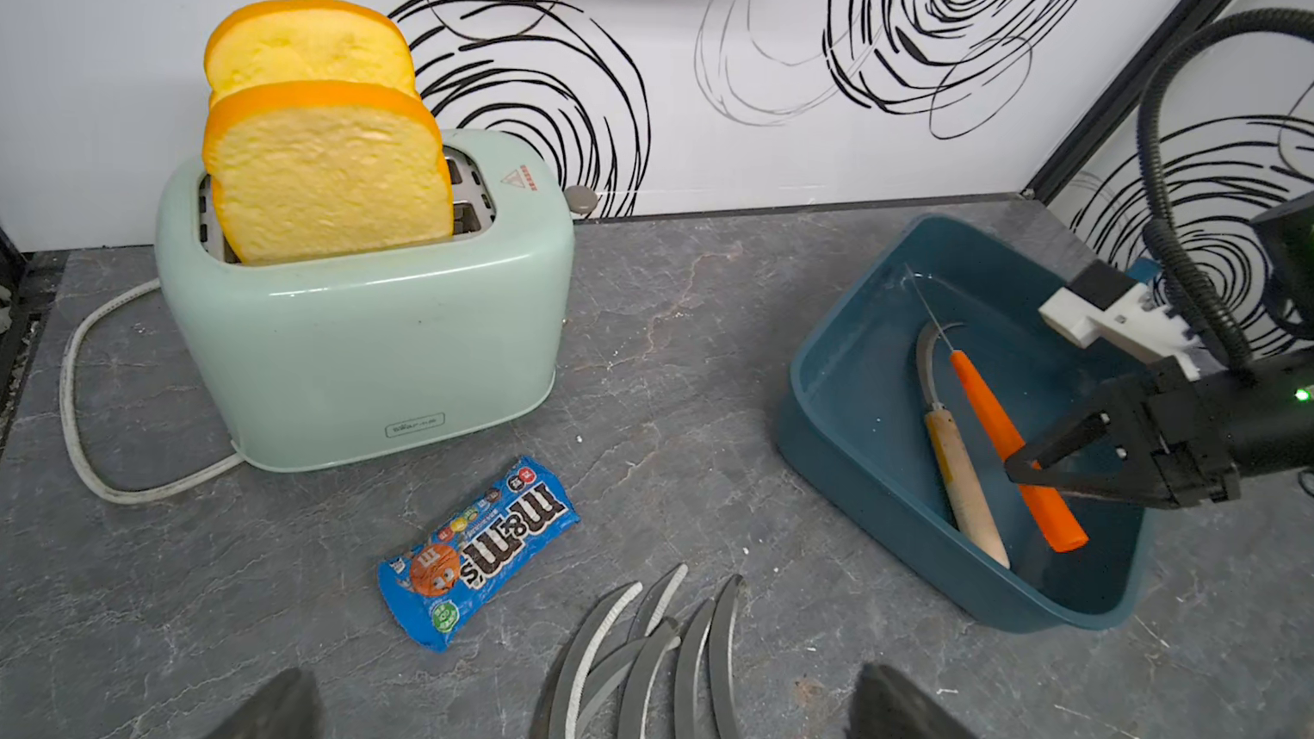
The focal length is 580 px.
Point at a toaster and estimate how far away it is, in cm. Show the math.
Position in the image: (361, 357)
Endpoints: (176, 322), (568, 279)
Size in pixels = sqrt((568 - 176)**2 + (322 - 279)**2) = 394 px
Physical size ~ 20.6 cm
Distance = focal length * physical size / size in pixels = 580 * 20.6 / 394 = 30.3 cm
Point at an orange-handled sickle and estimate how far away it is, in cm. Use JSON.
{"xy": [1056, 521], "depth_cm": 37.3}
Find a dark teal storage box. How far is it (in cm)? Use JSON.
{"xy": [872, 320], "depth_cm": 56.7}
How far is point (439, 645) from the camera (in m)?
0.335
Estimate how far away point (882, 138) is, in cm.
68.3
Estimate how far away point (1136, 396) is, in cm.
34.1
